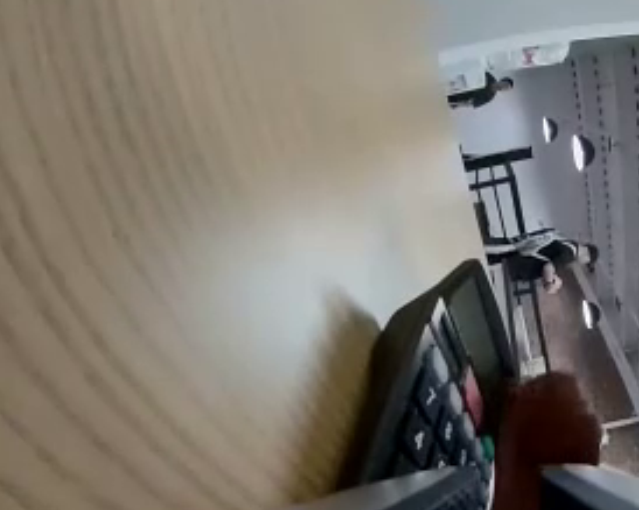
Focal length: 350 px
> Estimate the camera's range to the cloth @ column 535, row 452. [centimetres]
The depth is 16.0 cm.
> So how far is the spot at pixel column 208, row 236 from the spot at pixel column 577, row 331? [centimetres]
Somewhere around 523.6 cm.
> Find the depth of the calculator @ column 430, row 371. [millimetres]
Looks like 133 mm.
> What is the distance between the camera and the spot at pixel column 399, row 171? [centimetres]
It's 24.0 cm away.
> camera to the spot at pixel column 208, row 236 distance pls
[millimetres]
About 89 mm.
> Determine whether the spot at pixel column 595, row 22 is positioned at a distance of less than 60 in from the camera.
Yes
